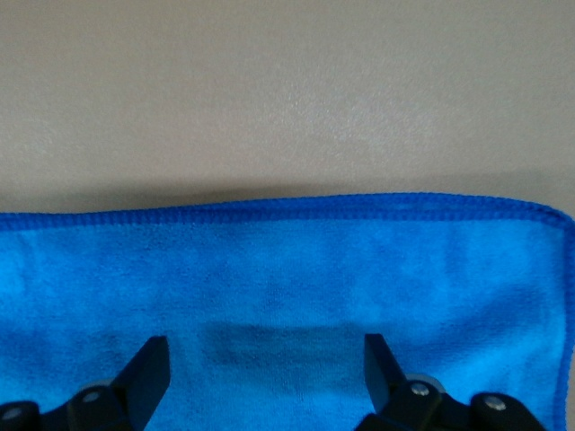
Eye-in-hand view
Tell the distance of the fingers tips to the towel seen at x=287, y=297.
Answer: 27 mm.
